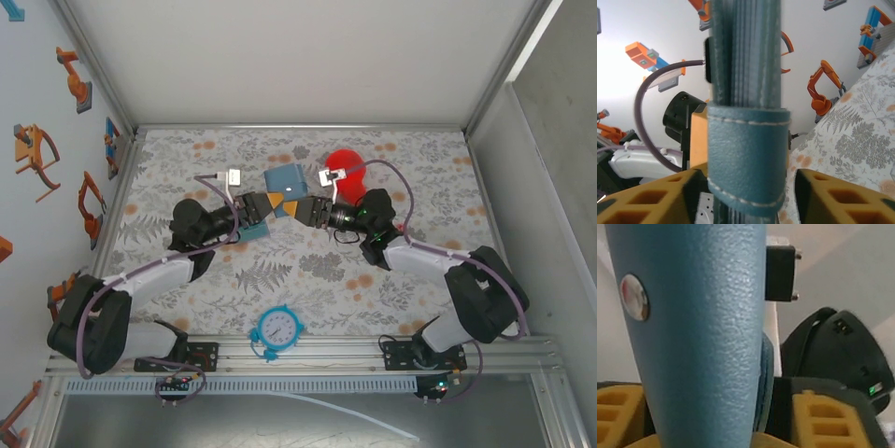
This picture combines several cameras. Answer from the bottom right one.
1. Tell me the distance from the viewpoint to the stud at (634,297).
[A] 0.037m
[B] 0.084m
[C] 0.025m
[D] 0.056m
D
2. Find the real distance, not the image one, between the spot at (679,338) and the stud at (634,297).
0.008m.
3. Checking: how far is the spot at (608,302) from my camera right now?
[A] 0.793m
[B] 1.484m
A
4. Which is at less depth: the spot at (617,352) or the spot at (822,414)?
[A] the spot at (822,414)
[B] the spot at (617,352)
A
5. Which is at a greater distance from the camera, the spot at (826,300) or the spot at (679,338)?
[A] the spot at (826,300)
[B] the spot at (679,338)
A
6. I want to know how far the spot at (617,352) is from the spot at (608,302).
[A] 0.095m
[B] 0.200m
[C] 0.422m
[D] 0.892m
A
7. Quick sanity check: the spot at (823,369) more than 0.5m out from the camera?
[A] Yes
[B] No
B
